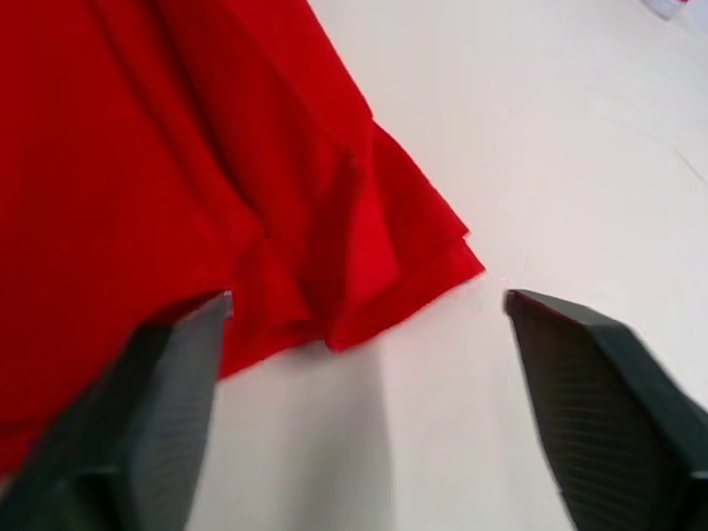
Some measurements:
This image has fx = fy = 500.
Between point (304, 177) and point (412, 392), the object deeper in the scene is point (304, 177).
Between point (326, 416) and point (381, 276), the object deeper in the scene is point (381, 276).
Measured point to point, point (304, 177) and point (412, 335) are five centimetres apart.
